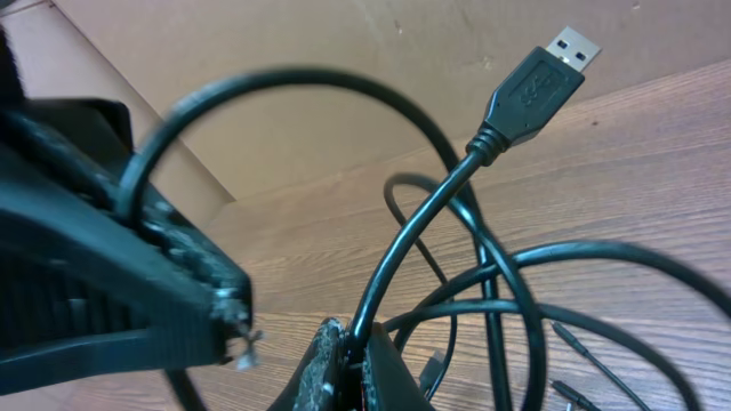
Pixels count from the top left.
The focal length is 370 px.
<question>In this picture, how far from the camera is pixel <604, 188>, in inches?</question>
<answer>~17.0 in.</answer>
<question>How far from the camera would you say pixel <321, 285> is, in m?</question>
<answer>~0.590 m.</answer>
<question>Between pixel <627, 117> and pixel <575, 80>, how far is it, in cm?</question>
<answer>~49.9 cm.</answer>
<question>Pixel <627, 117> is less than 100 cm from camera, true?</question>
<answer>Yes.</answer>
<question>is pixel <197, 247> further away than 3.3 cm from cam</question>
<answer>Yes.</answer>
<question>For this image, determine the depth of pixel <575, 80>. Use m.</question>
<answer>~0.103 m.</answer>
